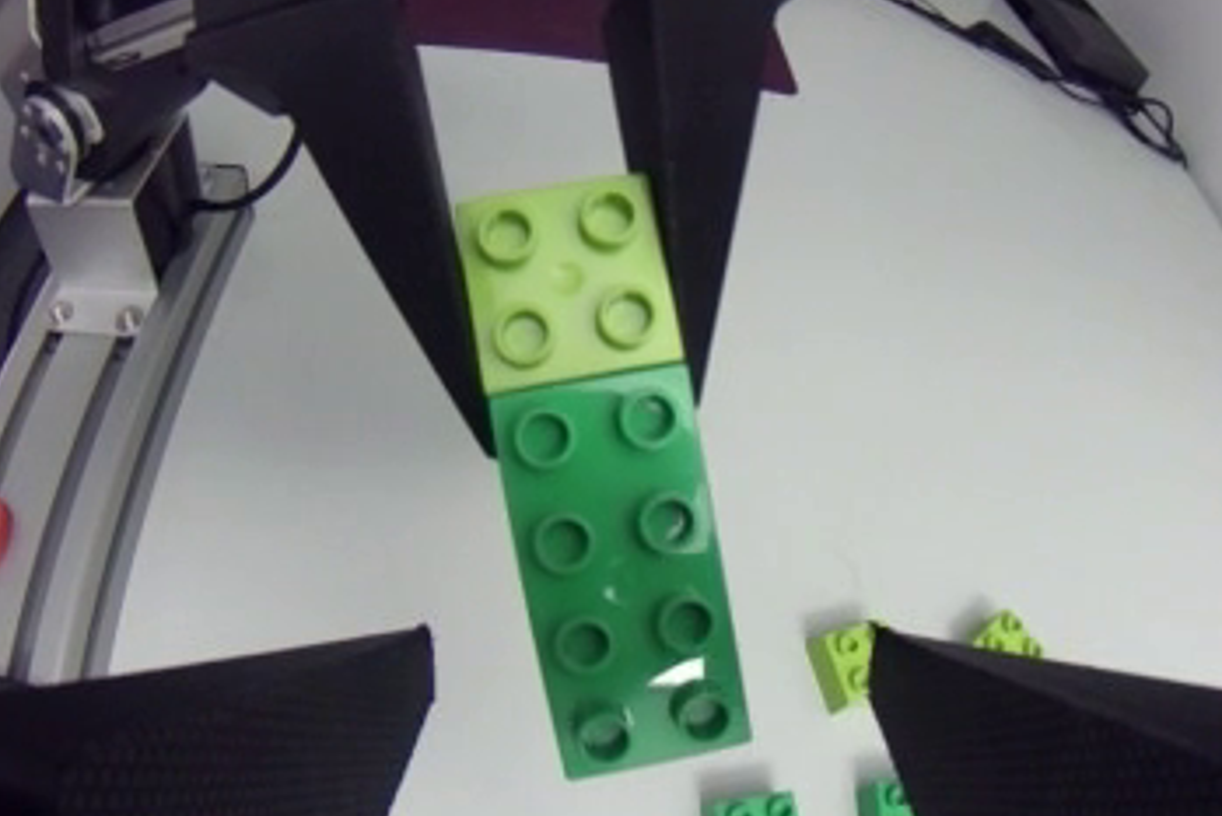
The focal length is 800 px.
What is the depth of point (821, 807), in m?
0.29
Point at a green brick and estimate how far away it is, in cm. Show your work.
Position in the image: (607, 569)
Edge pixels: (587, 379), (653, 762)
Span in the image = √((653 − 587)² + (762 − 379)²) = 389 px
Actual span ≈ 6.1 cm
Depth = focal length × actual span ÷ span in the image = 800 × 6.1 ÷ 389 = 12.5 cm
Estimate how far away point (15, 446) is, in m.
0.25
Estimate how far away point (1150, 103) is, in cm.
75.0
